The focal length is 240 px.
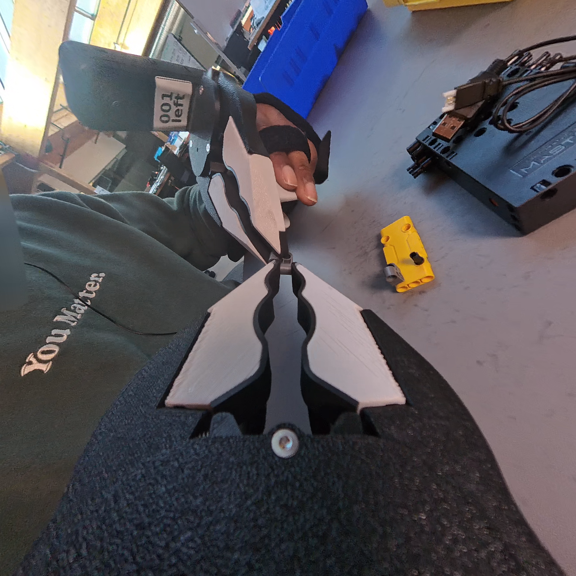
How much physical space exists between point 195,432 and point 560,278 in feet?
0.521

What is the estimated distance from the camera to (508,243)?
0.427 ft

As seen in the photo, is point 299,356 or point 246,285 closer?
point 246,285

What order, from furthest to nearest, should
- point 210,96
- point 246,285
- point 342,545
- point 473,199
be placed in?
1. point 210,96
2. point 473,199
3. point 246,285
4. point 342,545

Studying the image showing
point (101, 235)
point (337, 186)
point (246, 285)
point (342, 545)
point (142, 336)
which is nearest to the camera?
point (342, 545)

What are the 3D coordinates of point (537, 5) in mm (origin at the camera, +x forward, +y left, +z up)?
(179, -185, 210)

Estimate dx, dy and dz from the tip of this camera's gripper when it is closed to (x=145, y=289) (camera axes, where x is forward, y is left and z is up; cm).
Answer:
(13.1, 16.7, -1.7)

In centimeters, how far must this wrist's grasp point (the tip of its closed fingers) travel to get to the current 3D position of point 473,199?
12.6

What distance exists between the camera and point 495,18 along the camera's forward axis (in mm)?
205

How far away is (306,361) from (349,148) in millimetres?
302

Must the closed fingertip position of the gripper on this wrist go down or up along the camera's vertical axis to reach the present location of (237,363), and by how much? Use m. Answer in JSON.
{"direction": "down", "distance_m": 0.037}

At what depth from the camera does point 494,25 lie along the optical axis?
0.203m

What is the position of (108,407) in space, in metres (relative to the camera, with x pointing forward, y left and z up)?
(0.198, 0.148, -0.098)

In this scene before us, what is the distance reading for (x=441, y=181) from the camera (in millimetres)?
177

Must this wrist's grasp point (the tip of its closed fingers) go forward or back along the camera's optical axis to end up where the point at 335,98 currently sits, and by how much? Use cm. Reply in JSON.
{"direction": "forward", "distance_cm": 24.1}

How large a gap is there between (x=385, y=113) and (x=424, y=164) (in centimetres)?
13.9

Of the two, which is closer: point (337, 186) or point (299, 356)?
point (299, 356)

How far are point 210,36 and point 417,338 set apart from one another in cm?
260.2

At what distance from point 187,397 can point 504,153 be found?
183 mm

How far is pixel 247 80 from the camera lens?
0.560 meters

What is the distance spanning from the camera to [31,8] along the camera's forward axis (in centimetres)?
313.4

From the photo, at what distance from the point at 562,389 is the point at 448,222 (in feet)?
0.347

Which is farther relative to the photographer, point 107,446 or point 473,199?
point 473,199

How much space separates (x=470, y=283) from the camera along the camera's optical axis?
0.444 ft

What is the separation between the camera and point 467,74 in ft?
0.663

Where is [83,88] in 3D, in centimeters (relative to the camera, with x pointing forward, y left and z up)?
(14.9, 12.6, 12.3)

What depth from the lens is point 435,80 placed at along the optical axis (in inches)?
9.02
